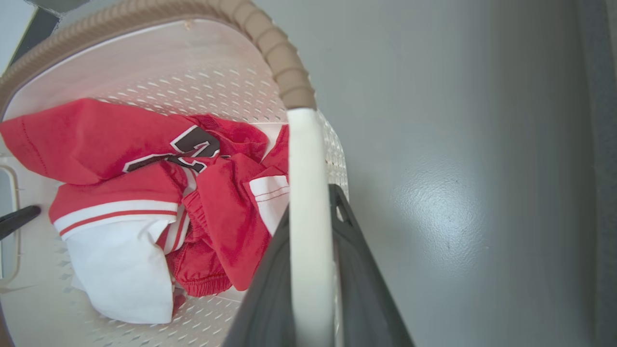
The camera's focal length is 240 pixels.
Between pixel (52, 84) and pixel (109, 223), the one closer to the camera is pixel (52, 84).
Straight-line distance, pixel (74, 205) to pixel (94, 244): 35 millimeters.
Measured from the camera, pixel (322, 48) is 223 millimeters away.
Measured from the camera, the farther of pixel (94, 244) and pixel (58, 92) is pixel (94, 244).
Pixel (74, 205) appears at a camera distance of 179 millimeters.
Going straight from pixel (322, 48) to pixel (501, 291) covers 250 millimeters.
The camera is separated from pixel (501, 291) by 171 millimeters.
